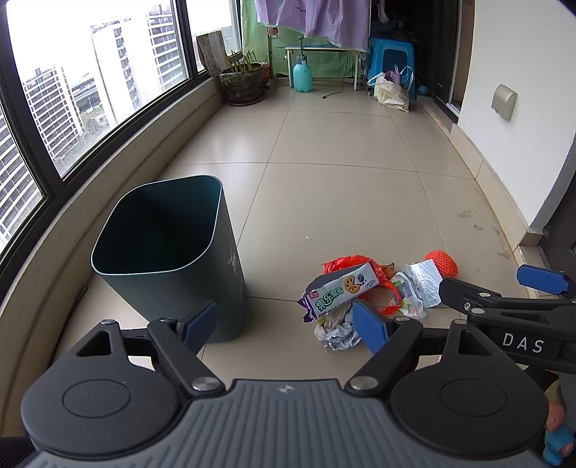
Out of the plant pot near (244, 79) and the dark green bin near (162, 259), closest to the camera is the dark green bin.
Relative to the cookie wrapper near (342, 289), the spray bottle near (301, 75) is further back by 134.8 cm.
In this image, the depth of the spot at (423, 173) is roughly 93.5 cm.
